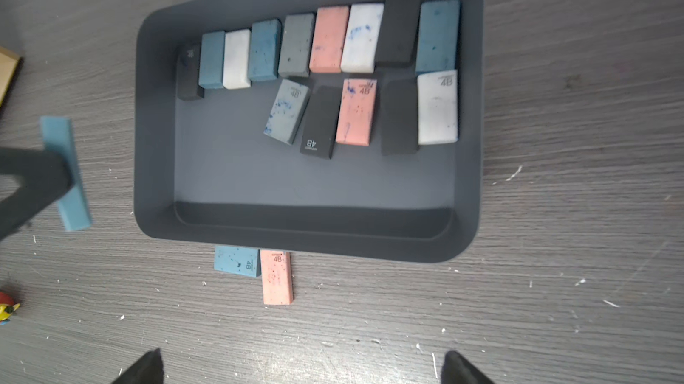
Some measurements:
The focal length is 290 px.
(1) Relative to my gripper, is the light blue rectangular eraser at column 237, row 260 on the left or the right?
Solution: left
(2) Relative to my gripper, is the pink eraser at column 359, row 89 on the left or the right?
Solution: right
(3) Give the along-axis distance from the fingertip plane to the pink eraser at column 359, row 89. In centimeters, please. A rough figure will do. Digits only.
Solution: 16
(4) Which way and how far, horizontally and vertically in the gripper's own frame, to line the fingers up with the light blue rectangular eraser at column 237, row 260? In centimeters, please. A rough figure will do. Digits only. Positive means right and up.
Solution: (-6, -7)
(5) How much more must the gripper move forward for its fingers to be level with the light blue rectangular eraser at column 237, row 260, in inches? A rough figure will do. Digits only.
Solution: 6
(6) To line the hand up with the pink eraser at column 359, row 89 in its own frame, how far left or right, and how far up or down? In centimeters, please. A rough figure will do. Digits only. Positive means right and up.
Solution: (4, 6)
